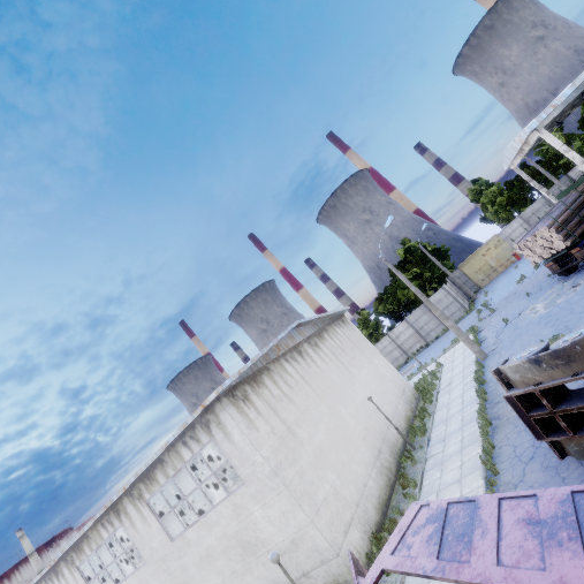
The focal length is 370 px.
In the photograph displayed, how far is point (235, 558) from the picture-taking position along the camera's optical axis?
48.0ft

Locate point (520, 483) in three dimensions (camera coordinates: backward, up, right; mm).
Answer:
(-11240, -5596, 6635)

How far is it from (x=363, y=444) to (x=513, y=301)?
19508 millimetres

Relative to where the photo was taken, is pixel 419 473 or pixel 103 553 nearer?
pixel 419 473

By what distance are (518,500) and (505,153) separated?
97.6ft

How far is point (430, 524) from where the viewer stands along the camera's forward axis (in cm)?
642

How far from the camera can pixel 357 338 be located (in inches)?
1065

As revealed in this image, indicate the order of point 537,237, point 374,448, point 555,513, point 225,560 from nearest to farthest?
point 555,513 < point 225,560 < point 374,448 < point 537,237

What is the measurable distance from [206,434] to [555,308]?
1995 centimetres

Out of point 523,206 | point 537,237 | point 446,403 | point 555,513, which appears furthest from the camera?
point 523,206

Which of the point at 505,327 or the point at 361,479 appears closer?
the point at 361,479

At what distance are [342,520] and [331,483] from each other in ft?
4.30

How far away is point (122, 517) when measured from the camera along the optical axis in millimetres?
17336

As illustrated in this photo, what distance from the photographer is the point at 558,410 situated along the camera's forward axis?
966 centimetres

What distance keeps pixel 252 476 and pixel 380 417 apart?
9797 mm

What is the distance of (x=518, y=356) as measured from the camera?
1125cm

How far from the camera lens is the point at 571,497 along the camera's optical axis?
4.70 meters

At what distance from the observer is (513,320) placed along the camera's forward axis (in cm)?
2555

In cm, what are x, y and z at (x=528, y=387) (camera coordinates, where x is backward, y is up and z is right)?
(-1032, -258, 634)

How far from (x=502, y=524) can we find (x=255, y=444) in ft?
31.9

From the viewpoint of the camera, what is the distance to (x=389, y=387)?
2470cm

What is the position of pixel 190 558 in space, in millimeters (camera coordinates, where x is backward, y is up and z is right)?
(-15728, -11313, -4344)
